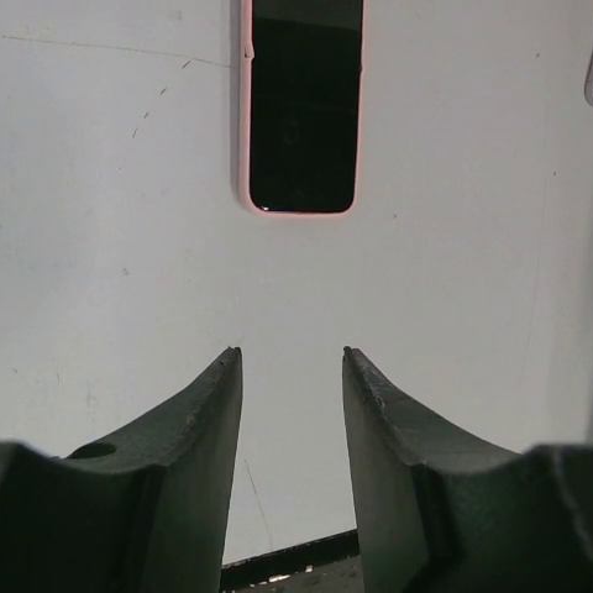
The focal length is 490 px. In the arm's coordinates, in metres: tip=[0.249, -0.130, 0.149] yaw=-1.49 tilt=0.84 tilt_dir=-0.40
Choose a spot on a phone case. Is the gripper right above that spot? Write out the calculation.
Phone case: pixel (246, 71)
Where the gripper would land: (178, 290)
Gap right in the picture ≈ 0.039 m
Gap up in the picture ≈ 0.117 m
Picture right, in the arm's axes = (cos(yaw), sin(yaw)) = (cos(-1.49), sin(-1.49)) = (0.081, -0.997)
Picture up, in the arm's axes = (-sin(yaw), cos(yaw)) = (0.997, 0.081)
Move = gap right × picture right + gap up × picture up = 0.039 × (0.081, -0.997) + 0.117 × (0.997, 0.081) = (0.120, -0.029) m
Target = tip + move = (0.249, -0.130) + (0.120, -0.029) = (0.369, -0.159) m
Distance to move = √(0.120² + (-0.029)²) = 0.123 m
Lined up (within 0.02 m)? 0.123 ≥ 0.02, so no
